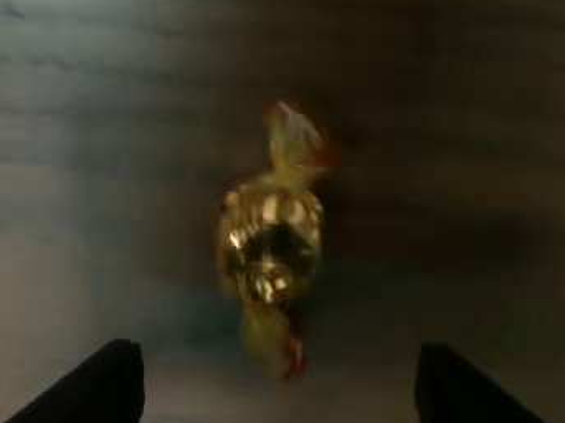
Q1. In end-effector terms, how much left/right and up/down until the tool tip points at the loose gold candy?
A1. 0.3 centimetres left and 1.8 centimetres up should do it.

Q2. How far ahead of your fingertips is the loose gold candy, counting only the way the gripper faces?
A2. Something like 0.5 centimetres.

